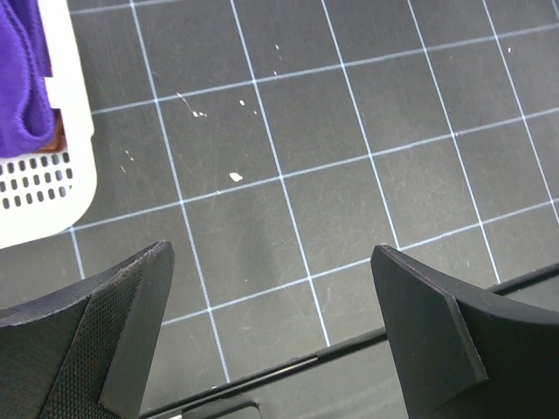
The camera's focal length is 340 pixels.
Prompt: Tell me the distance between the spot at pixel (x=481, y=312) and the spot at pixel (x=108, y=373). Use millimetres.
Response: 95

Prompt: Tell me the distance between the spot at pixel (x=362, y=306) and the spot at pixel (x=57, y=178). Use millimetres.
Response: 324

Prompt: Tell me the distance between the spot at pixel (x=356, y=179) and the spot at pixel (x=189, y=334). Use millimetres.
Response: 233

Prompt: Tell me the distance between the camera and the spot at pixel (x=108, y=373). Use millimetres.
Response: 93

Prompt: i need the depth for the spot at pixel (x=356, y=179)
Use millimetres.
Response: 372

